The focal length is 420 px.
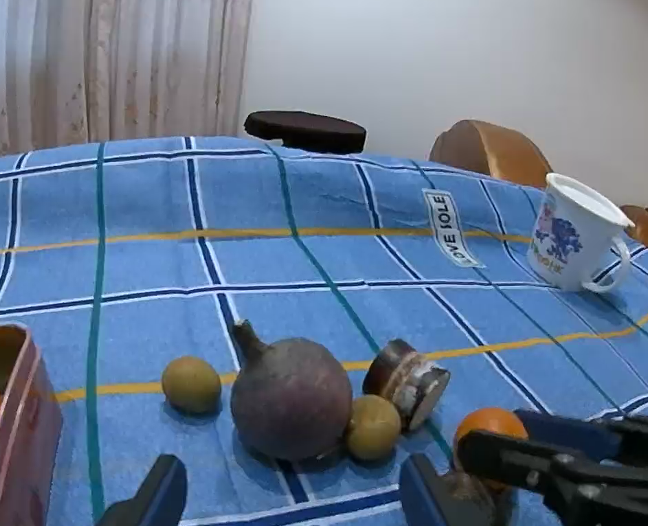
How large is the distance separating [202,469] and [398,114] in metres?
2.498

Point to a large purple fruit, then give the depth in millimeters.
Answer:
[291, 398], 142 millimeters

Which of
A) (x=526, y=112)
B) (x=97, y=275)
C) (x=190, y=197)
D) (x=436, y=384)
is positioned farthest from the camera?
(x=526, y=112)

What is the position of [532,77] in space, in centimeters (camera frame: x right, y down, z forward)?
(124.1, -118.2, 214.4)

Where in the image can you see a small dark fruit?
(468, 491)

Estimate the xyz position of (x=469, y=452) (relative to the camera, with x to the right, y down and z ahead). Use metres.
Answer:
(0.060, 0.073, 0.150)

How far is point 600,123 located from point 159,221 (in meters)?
2.819

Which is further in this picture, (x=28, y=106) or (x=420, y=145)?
(x=420, y=145)

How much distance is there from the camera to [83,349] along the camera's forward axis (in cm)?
19.2

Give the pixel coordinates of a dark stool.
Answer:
(305, 129)

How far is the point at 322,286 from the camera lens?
288mm

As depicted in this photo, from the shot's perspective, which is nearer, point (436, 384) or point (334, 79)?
point (436, 384)

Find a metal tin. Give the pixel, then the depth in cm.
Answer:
[25, 408], 11.5 cm

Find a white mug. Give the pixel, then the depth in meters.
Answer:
(575, 242), 0.362 meters

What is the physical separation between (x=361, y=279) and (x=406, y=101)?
231.7 cm

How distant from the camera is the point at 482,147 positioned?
4.405 feet

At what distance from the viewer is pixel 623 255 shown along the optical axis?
13.22 inches

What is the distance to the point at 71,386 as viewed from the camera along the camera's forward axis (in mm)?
169

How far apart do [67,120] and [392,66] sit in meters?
1.801

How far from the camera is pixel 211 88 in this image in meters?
2.035

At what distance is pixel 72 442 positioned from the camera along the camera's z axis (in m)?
0.142

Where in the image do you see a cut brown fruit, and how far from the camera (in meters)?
(407, 383), 0.176 meters

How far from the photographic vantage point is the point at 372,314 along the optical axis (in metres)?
0.268
